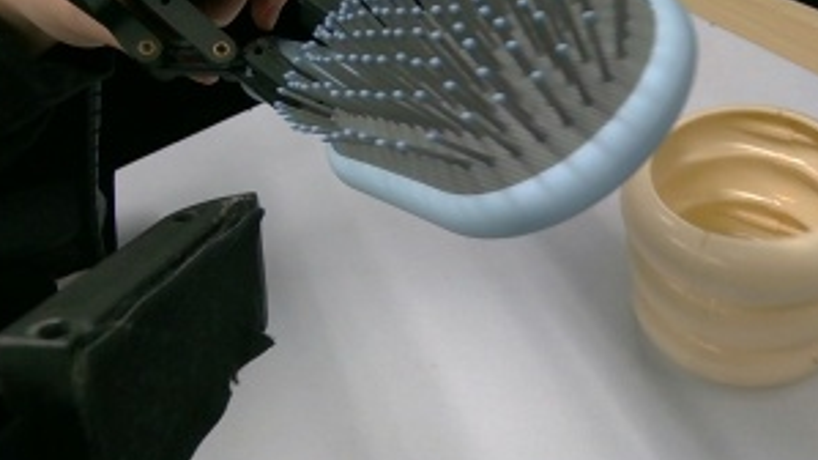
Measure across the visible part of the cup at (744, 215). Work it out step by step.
Actual size ~ 12.5 cm
Edge pixels: (705, 375), (772, 106)
Size in pixels = sqrt((772 - 705)**2 + (375 - 106)**2) = 277 px
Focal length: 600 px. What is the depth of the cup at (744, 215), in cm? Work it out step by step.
Distance = focal length * actual size / size in pixels = 600 * 12.5 / 277 = 27.1 cm
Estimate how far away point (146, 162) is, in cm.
54.0
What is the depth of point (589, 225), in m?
0.37
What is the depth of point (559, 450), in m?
0.28
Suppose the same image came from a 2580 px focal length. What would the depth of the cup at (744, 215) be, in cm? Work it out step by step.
Distance = focal length * actual size / size in pixels = 2580 * 12.5 / 277 = 116.4 cm
